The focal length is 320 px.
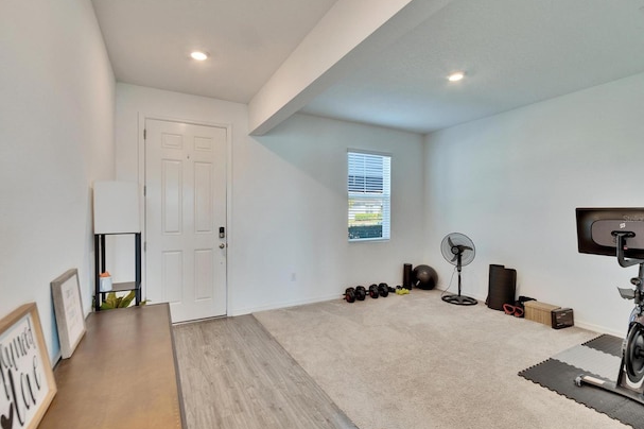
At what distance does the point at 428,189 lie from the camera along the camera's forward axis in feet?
18.2

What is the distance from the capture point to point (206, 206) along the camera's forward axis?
3.79 metres

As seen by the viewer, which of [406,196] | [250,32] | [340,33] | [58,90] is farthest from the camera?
[406,196]

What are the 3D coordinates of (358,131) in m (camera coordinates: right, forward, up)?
(0.56, 4.91, 1.28)

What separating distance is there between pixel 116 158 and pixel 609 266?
5304 millimetres

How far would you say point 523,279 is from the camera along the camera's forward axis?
4.12 metres

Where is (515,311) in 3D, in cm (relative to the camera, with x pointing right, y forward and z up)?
(238, 390, -120)

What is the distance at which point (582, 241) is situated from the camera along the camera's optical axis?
235cm

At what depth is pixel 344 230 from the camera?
478 centimetres

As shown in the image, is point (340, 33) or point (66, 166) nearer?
point (66, 166)

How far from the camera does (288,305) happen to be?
429cm

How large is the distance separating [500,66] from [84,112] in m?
3.32

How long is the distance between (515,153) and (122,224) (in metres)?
4.52

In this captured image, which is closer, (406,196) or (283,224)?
(283,224)

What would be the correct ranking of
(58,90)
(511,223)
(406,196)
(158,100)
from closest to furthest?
1. (58,90)
2. (158,100)
3. (511,223)
4. (406,196)

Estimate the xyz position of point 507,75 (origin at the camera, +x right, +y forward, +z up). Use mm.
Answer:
(1841, 3167, 1373)

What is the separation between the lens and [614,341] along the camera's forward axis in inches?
123

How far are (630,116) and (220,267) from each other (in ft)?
15.4

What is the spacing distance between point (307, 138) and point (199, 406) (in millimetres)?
3369

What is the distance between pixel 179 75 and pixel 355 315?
3.31 metres

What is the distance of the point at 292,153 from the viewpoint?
433cm

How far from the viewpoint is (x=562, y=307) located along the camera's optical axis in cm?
369
